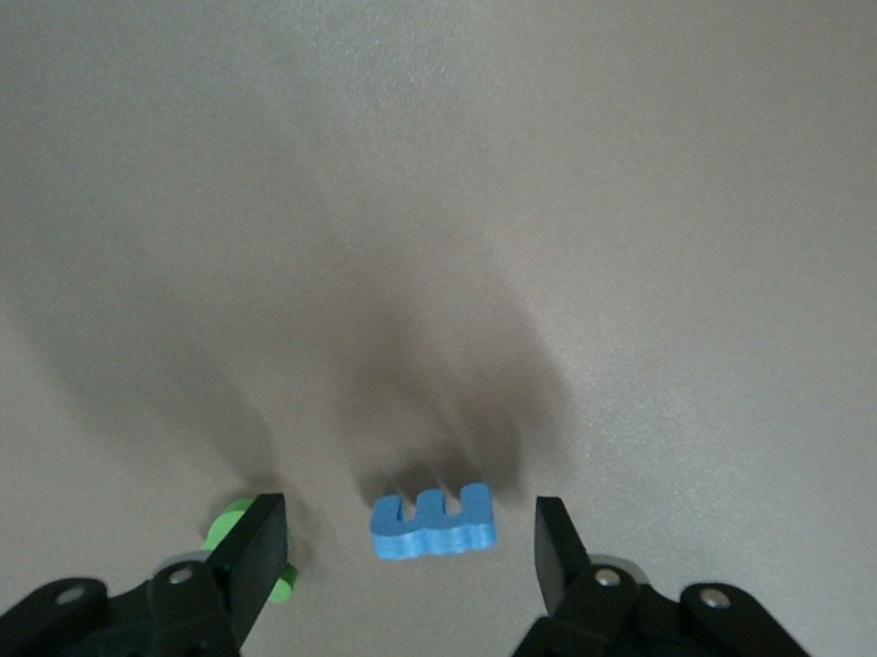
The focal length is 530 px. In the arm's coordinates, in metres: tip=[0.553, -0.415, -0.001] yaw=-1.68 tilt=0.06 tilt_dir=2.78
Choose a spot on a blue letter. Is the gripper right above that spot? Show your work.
Blue letter: pixel (432, 522)
Going straight down, the gripper lands at: (409, 534)
Offset right in the picture ≈ 0.009 m
Offset up in the picture ≈ 0.013 m
Picture right, in the arm's axes = (cos(yaw), sin(yaw)) = (cos(-1.68), sin(-1.68)) = (-0.109, -0.994)
Picture up, in the arm's axes = (-sin(yaw), cos(yaw)) = (0.994, -0.109)
Move = offset right × picture right + offset up × picture up = 0.009 × (-0.109, -0.994) + 0.013 × (0.994, -0.109) = (0.012, -0.010) m
New position = tip + move = (0.553, -0.415) + (0.012, -0.010) = (0.565, -0.425) m
Length of the move = √(0.012² + (-0.010)²) = 0.016 m
Lined up (within 0.02 m)? 0.016 < 0.02, so yes
